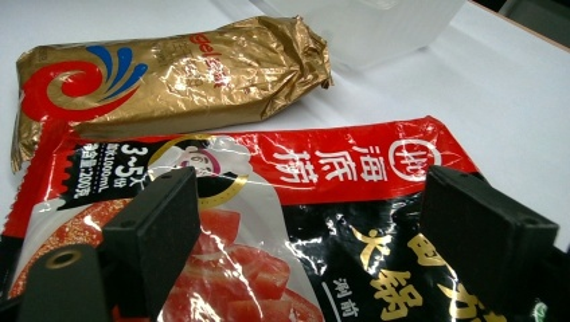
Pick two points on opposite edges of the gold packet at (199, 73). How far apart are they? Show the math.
Actual span ≈ 17.3 cm
Endpoints: (21, 110), (327, 47)
Span in pixels = √((327 − 21)² + (110 − 47)²) = 312 px
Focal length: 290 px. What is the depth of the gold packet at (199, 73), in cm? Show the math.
Distance = focal length × actual span / span in pixels = 290 × 17.3 / 312 = 16.1 cm
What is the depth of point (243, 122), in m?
0.180
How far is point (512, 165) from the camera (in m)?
0.202
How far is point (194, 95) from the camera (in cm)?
16.1
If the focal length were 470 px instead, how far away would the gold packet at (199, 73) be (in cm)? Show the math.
Distance = focal length × actual span / span in pixels = 470 × 17.3 / 312 = 26.1 cm
